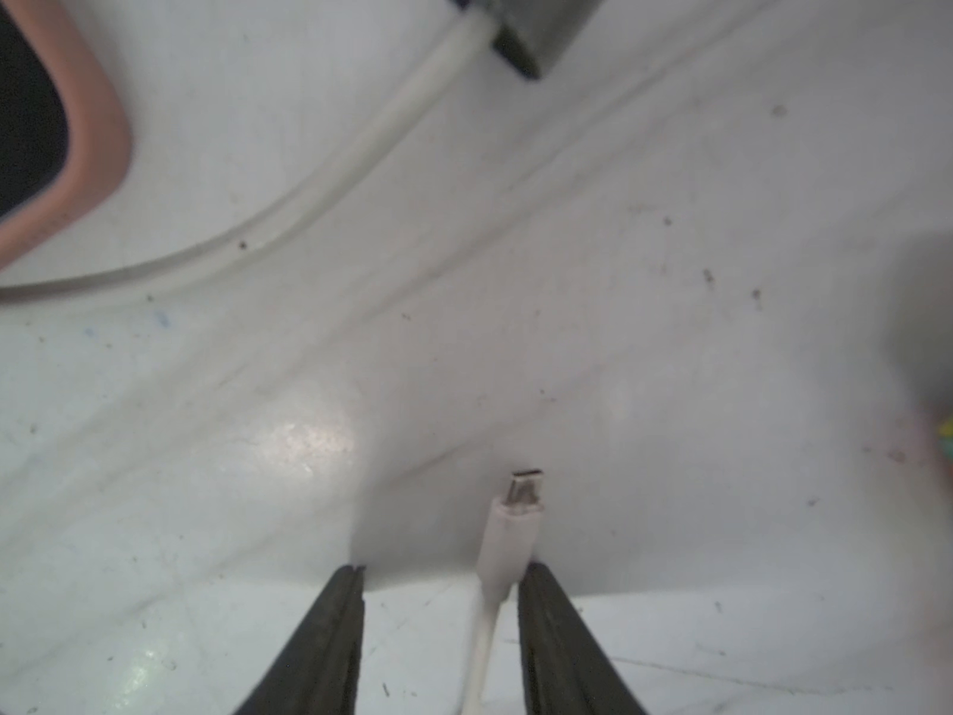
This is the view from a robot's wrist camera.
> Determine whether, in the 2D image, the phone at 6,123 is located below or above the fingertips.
above
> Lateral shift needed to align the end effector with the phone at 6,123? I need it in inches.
2.4 in to the left
